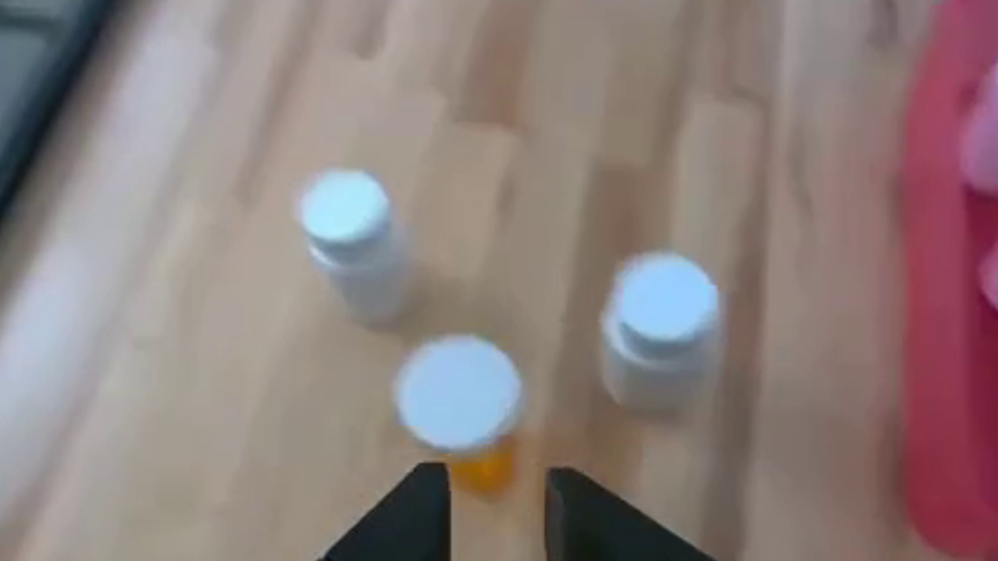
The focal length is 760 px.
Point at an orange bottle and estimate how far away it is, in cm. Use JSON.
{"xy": [461, 405], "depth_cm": 27.2}
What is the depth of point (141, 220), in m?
0.42
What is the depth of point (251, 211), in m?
0.41
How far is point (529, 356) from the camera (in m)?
0.35
